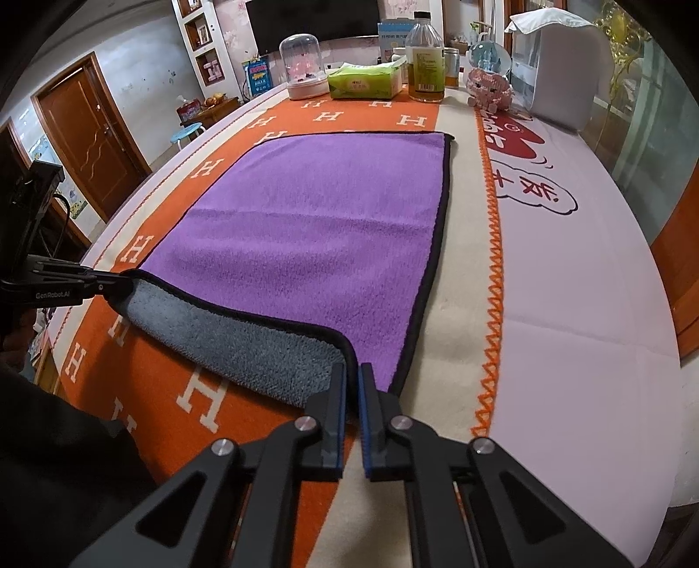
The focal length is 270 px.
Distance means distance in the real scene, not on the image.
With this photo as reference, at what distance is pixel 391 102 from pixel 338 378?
0.47m

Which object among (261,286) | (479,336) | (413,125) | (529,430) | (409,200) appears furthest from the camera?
(413,125)

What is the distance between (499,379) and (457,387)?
0.03m

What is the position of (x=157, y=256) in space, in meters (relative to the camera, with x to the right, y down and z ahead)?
(-0.200, -0.045, 0.221)

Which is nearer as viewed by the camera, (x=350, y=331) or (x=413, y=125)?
(x=350, y=331)

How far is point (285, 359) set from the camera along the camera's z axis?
139mm

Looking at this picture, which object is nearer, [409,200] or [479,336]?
[479,336]

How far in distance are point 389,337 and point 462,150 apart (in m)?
0.26

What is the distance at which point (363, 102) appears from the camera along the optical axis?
1.271ft

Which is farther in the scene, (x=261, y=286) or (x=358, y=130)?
(x=358, y=130)

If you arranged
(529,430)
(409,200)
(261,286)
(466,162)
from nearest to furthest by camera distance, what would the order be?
1. (529,430)
2. (261,286)
3. (409,200)
4. (466,162)

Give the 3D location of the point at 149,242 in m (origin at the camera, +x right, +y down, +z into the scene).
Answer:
(-0.244, -0.070, 0.250)

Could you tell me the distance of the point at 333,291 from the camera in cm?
17.1

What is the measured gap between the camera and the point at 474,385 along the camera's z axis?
0.440ft

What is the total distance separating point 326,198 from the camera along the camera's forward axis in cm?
22.6

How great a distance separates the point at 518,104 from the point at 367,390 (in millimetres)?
667

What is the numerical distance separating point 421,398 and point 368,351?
0.130 ft

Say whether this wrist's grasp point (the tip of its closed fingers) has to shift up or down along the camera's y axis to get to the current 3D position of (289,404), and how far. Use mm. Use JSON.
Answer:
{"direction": "down", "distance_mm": 23}

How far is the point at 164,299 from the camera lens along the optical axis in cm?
18.1

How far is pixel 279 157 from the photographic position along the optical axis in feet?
0.93

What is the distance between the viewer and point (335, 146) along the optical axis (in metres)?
0.28

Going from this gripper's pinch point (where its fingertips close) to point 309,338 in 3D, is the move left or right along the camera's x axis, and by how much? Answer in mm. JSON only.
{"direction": "left", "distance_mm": 24}

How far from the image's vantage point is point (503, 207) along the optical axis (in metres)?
0.21

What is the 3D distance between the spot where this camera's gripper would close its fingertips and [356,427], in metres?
0.03

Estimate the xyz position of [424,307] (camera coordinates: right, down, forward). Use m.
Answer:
(0.045, 0.004, 0.159)

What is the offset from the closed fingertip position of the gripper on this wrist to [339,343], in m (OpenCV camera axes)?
(-0.007, -0.014, 0.008)

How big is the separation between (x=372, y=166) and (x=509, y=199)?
0.461 feet
